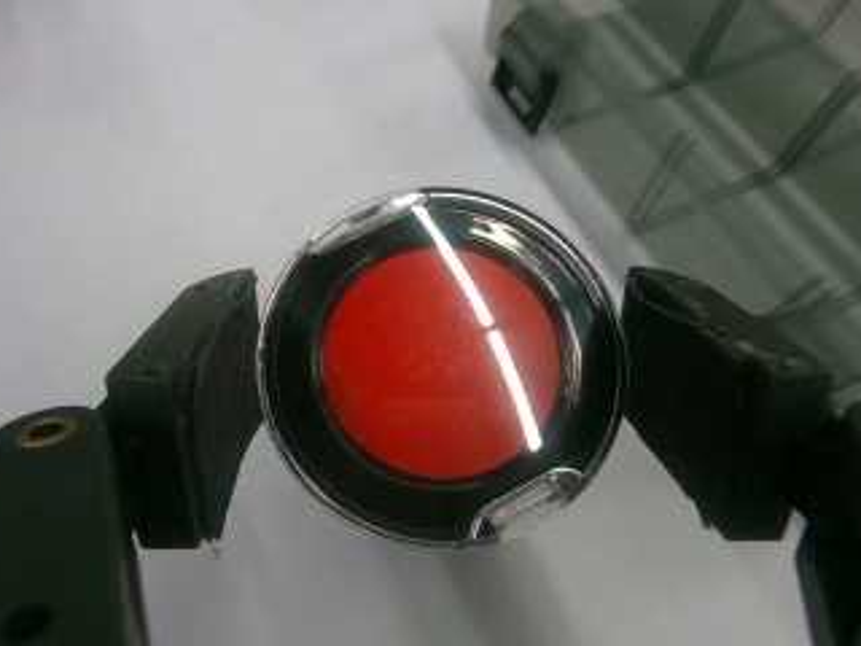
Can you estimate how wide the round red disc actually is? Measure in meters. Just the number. 0.036
